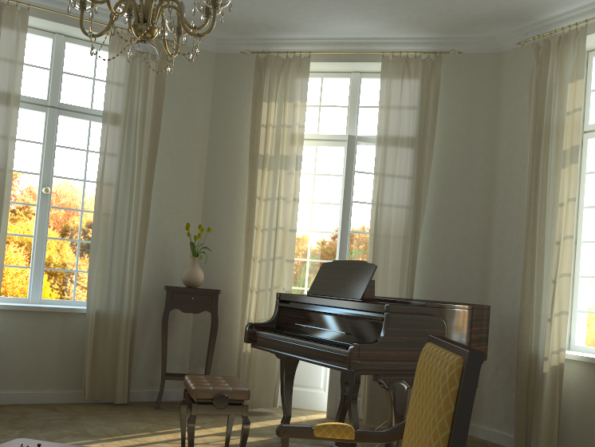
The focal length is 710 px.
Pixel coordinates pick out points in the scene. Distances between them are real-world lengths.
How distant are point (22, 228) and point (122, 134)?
1259 millimetres

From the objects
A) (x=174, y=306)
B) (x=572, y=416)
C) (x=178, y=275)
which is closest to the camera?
(x=572, y=416)

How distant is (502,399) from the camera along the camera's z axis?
5.97m

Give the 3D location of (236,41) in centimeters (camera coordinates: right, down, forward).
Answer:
(-60, -180, 713)

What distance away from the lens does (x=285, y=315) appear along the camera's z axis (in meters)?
5.45

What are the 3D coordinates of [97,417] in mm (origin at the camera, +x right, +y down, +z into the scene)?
(-1666, 1616, 5920)

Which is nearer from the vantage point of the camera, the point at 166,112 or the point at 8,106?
the point at 8,106

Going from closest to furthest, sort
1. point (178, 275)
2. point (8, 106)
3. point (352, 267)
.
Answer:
1. point (352, 267)
2. point (8, 106)
3. point (178, 275)

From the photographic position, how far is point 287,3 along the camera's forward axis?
6.11 m

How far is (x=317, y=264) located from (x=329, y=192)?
734 mm

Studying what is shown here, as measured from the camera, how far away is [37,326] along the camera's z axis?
20.8 feet

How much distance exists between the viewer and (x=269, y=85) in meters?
6.85

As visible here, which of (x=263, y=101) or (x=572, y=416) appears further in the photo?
(x=263, y=101)

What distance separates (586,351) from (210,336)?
341 centimetres

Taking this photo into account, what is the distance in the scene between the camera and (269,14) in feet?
21.0

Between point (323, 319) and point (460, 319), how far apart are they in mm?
965

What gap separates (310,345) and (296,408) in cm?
249

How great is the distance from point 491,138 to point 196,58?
2999 millimetres

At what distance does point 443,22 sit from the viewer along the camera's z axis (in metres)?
6.20

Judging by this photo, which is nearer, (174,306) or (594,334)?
(594,334)

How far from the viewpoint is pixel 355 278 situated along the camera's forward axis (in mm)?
4879

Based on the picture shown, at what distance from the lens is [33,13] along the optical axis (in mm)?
6441

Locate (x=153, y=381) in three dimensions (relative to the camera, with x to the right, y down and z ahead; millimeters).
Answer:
(-1388, 1522, 6837)
